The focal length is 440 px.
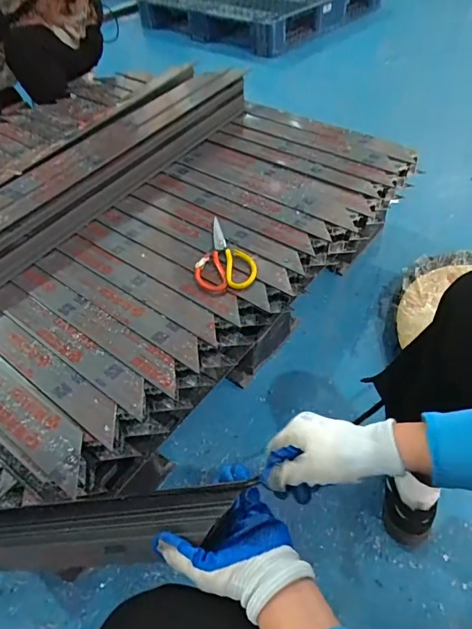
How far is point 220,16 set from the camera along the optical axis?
2.19 meters

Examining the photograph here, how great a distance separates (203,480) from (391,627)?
0.39 meters

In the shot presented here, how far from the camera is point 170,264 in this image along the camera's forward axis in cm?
84.5

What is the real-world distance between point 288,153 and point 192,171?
0.25 m

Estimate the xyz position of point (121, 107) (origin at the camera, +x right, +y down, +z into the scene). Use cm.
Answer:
(-29.3, -52.7, 112.3)

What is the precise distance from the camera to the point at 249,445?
2.953 ft

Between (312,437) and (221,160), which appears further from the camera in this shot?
(221,160)

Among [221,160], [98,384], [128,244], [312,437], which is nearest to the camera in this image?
[312,437]

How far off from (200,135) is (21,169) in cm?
43.7

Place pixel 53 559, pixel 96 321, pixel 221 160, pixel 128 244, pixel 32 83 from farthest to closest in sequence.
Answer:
pixel 32 83, pixel 221 160, pixel 128 244, pixel 96 321, pixel 53 559

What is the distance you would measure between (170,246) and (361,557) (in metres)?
0.66

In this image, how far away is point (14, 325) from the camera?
2.526ft

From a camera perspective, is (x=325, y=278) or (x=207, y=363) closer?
(x=207, y=363)

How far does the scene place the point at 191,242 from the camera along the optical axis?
2.910 feet

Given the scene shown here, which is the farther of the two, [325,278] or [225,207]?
[325,278]

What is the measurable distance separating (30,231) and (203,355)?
44.9cm

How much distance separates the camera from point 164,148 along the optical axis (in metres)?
1.08

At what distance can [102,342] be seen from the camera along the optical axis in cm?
73.5

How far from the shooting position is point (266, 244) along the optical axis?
0.88m

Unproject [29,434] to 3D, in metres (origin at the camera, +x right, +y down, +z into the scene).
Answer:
(-0.298, 0.174, 0.634)

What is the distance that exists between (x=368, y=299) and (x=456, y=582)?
0.63 metres

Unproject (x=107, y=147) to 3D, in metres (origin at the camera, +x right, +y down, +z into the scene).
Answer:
(-0.297, -0.386, 1.015)

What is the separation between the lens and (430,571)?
2.378 ft
